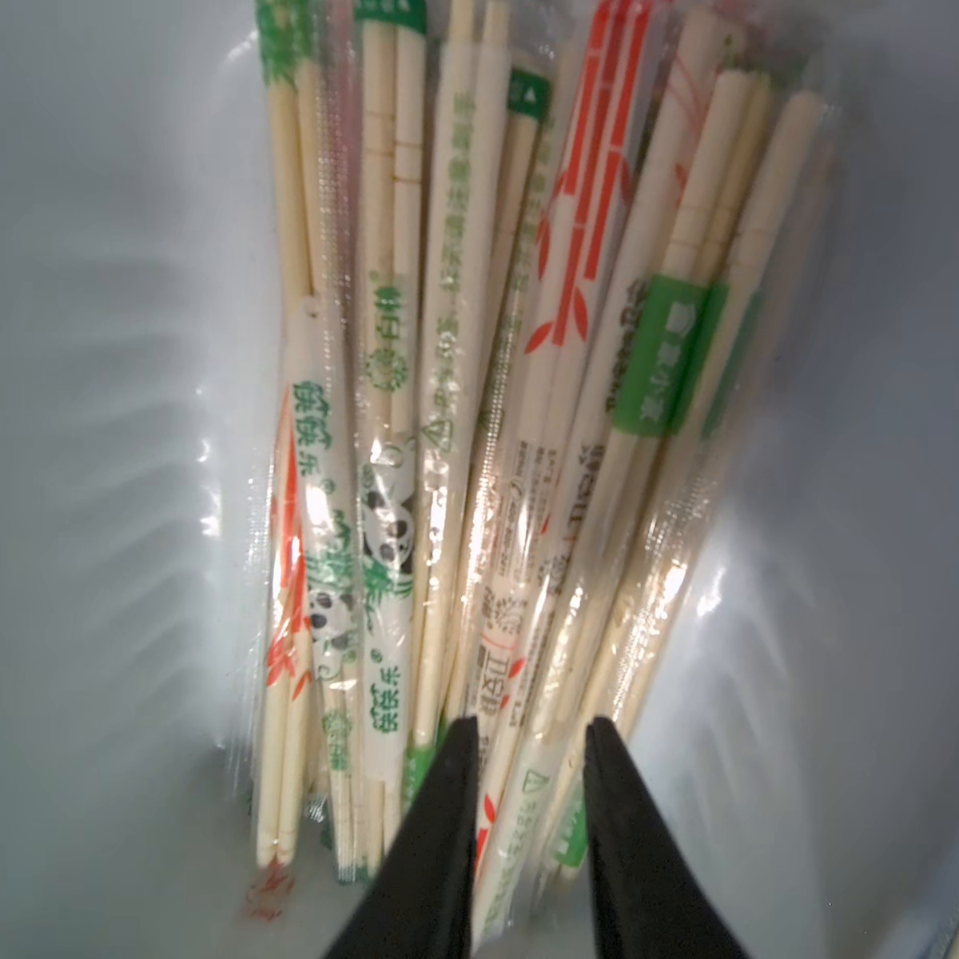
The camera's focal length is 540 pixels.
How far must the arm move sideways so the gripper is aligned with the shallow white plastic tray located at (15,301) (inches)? left: 3.5in
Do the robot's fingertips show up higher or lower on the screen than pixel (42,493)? lower
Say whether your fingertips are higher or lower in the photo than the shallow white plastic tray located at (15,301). lower
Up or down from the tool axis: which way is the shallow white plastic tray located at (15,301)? up
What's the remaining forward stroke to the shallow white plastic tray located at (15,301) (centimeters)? approximately 3.3cm
